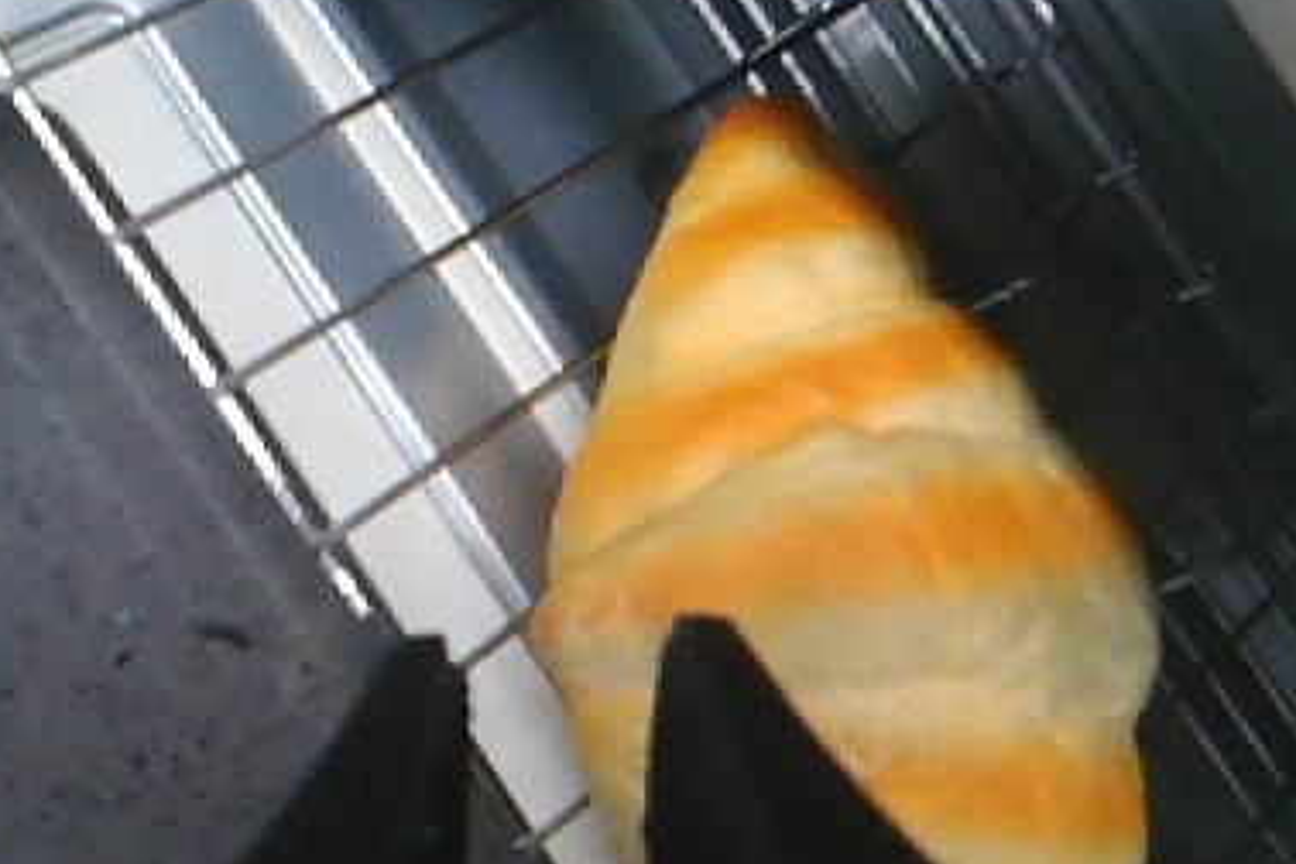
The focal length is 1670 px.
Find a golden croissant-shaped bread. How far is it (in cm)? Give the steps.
Location: (817, 468)
Edges: (587, 447), (1153, 622)
Size in the image = sqrt((1153 - 587)**2 + (622 - 447)**2) = 592 px
Real size ~ 7.4 cm
Distance from the camera = focal length * real size / size in the image = 1670 * 7.4 / 592 = 20.9 cm
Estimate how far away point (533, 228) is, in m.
0.278
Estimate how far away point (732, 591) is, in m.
0.193
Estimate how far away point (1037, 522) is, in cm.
20.0
